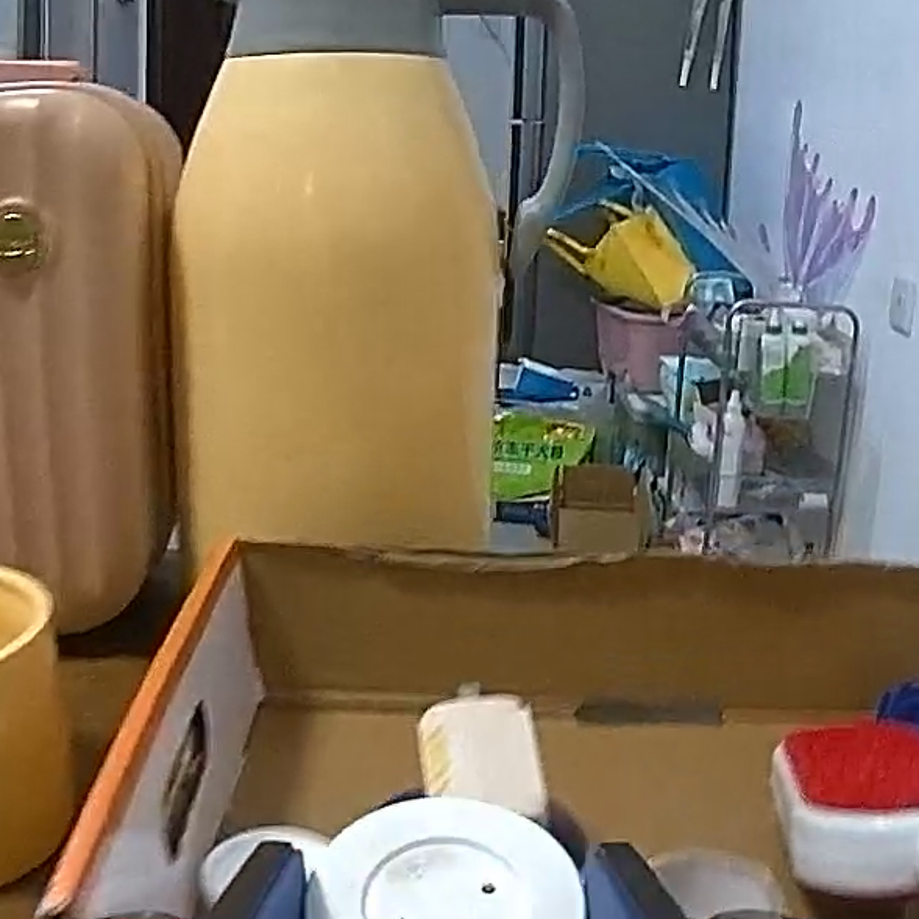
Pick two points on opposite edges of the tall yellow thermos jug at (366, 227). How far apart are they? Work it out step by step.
True size: about 13.1 cm
Endpoints: (176, 211), (499, 239)
Size in pixels = sqrt((499 - 176)^2 + (239 - 211)^2) = 324 px
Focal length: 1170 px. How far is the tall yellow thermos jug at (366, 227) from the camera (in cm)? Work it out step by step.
Depth = focal length * true size / size in pixels = 1170 * 13.1 / 324 = 47.3 cm
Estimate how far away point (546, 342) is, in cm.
307.7
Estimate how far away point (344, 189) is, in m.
0.424
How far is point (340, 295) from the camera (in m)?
0.435
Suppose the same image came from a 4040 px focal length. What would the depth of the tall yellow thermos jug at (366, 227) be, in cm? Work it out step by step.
Depth = focal length * true size / size in pixels = 4040 * 13.1 / 324 = 163.3 cm
